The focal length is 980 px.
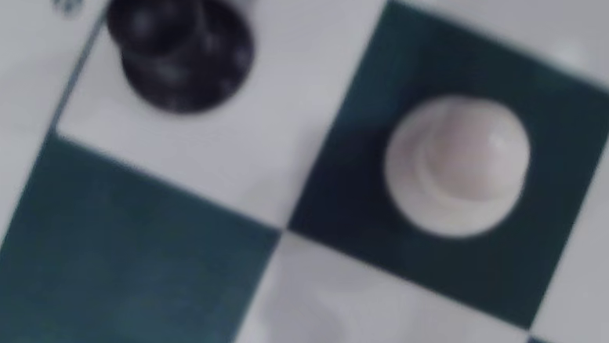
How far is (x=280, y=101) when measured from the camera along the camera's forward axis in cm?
13.4

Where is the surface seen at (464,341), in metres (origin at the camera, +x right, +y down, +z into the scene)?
(0.022, 0.023, 0.131)

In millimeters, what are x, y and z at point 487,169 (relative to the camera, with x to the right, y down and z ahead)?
(20, 0, 105)

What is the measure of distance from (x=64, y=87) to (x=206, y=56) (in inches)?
0.96

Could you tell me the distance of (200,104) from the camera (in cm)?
13.2

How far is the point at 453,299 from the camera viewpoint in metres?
0.131

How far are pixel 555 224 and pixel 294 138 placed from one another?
38 millimetres

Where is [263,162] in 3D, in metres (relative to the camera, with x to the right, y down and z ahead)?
(-0.006, -0.001, 0.134)

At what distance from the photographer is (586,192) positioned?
0.132m

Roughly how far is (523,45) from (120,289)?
0.217ft

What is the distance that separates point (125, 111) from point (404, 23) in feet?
0.134

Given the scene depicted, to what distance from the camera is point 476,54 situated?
0.438 feet

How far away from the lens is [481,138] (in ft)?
0.343

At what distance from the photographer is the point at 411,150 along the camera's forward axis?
0.125 m

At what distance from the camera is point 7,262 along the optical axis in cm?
13.4

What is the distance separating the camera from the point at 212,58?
0.126m

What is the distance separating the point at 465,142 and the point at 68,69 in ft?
0.201
